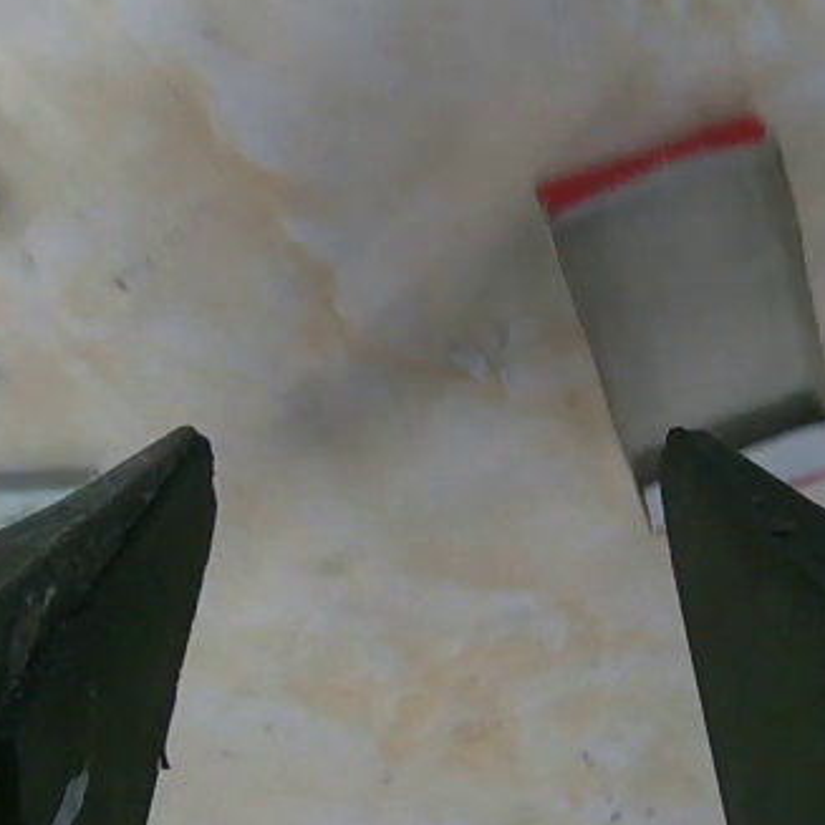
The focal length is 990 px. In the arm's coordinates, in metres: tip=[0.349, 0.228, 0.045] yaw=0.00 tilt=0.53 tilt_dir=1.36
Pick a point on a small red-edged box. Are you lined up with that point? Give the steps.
Small red-edged box: pixel (679, 233)
Spot straight below the gripper: (428, 377)
Offset right in the image ≈ 0.042 m
Offset up in the image ≈ 0.026 m
Image right, in the arm's axes = (cos(yaw), sin(yaw)) = (cos(0.00), sin(0.00)) = (1.000, 0.000)
Image up, in the arm's axes = (-sin(yaw), cos(yaw)) = (0.000, 1.000)
Move = offset right · image right + offset up · image up = 0.042 · (1.000, 0.000) + 0.026 · (0.000, 1.000) = (0.042, 0.026) m
Goal = tip + move = (0.349, 0.228) + (0.042, 0.026) = (0.391, 0.254) m
Distance to move = √(0.042² + 0.026²) = 0.049 m
Lined up (within 0.02 m)? 0.049 ≥ 0.02, so no
